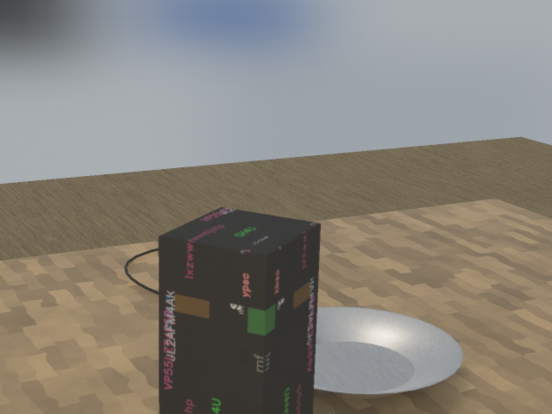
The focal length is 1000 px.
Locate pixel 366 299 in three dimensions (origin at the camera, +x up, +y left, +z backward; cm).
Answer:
(-10.5, -10.3, -113.5)

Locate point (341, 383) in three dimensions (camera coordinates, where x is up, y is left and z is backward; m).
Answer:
(-0.161, -0.060, -0.913)

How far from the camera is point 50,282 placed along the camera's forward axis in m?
1.160

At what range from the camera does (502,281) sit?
1208 mm

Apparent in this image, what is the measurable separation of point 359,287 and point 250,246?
61.1 centimetres

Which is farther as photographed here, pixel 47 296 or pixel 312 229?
pixel 47 296

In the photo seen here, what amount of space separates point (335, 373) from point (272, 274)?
1.256 feet

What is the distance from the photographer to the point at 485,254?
4.301 feet

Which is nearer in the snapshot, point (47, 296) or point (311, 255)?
point (311, 255)

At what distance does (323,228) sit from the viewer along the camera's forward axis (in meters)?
1.405

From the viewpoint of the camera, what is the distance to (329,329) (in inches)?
40.14

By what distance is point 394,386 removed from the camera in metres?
0.909

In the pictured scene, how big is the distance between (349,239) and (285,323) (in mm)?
763

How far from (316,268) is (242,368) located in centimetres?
8.5

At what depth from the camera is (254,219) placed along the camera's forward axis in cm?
63.0

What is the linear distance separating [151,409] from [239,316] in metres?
0.317

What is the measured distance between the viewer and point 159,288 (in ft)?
1.967

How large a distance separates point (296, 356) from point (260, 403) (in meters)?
0.047

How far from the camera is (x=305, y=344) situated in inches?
24.92

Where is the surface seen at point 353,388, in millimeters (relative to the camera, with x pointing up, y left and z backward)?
(-164, -70, -904)
